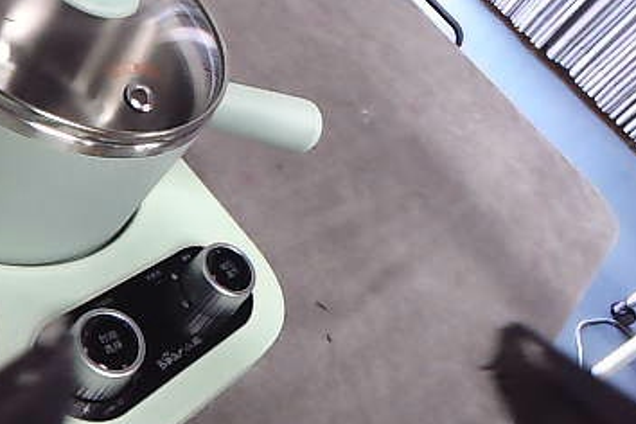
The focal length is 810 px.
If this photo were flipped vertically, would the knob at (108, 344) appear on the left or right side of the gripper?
left
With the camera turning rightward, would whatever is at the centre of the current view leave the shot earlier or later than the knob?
later
